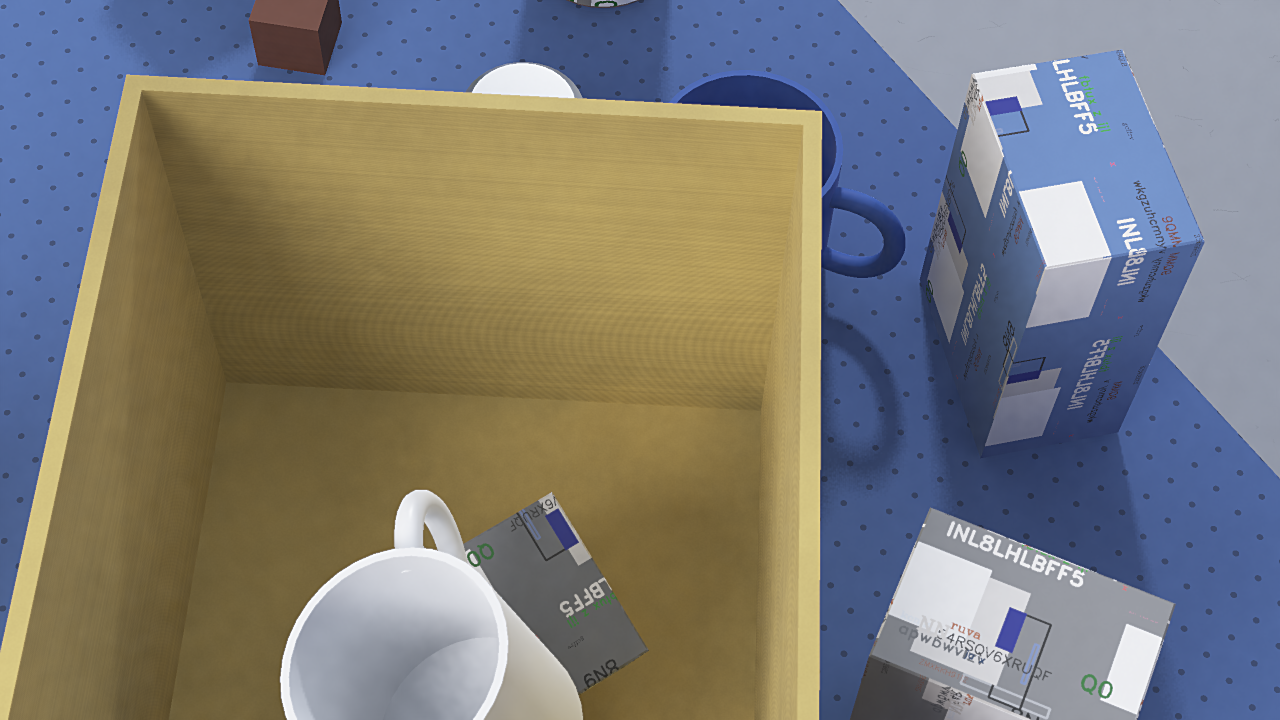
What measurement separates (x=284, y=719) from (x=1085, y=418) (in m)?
0.377

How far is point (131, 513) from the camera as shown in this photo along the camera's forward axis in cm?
80.2

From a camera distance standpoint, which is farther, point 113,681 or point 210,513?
point 210,513

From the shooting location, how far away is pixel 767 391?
0.923 meters

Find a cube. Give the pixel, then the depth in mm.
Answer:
[295,33], 1040 mm

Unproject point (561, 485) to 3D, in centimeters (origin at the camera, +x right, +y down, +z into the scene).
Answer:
(-3.5, 5.6, 94.6)

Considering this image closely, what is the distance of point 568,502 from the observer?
0.942 m

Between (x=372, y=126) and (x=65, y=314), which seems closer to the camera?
(x=372, y=126)

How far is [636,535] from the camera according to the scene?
93.5 centimetres

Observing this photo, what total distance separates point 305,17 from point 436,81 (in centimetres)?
7.3

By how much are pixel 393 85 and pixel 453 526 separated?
352mm

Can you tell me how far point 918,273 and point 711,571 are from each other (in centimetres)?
19.0

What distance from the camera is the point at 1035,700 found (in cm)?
73.2

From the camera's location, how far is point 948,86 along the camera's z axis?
2.057 metres

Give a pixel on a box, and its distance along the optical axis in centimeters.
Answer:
(1055,251), 82.9 centimeters

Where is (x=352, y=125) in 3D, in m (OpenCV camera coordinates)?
(-0.109, -0.089, 0.796)

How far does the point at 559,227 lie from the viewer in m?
0.848

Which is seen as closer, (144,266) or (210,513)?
(144,266)

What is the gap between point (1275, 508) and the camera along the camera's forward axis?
0.952 metres
